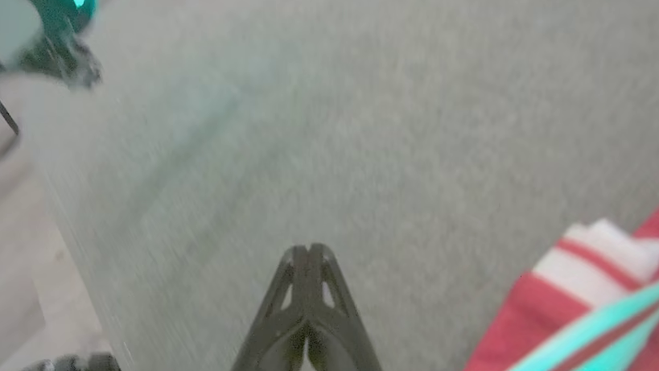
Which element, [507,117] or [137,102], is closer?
[507,117]

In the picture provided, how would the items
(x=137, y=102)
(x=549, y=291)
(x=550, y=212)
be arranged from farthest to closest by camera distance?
(x=137, y=102)
(x=550, y=212)
(x=549, y=291)

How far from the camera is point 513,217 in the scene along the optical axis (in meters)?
0.15

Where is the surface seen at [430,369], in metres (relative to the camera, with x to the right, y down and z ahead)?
(0.034, 0.062, 0.129)

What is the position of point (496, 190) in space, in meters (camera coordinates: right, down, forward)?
(0.063, 0.002, 0.155)

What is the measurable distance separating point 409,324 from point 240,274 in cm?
7.8

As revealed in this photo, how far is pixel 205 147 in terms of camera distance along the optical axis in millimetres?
228

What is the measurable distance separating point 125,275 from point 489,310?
178mm

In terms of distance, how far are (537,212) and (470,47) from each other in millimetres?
95

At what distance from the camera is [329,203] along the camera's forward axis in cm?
17.8

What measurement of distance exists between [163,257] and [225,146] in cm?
6.9

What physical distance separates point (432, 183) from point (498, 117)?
4.0 centimetres

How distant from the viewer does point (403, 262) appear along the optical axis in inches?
5.97

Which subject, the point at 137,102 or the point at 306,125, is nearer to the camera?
the point at 306,125

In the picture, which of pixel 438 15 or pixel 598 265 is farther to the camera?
pixel 438 15

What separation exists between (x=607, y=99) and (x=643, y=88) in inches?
0.51

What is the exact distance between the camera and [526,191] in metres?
0.15

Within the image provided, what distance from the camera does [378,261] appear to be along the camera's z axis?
0.16 m

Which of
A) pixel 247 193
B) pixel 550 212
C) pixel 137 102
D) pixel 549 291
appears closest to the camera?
pixel 549 291

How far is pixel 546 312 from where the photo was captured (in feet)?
0.39

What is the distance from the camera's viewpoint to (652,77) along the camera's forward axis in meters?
0.16

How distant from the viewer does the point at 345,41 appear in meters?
0.24

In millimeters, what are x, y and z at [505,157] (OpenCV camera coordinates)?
(69, -11, 162)
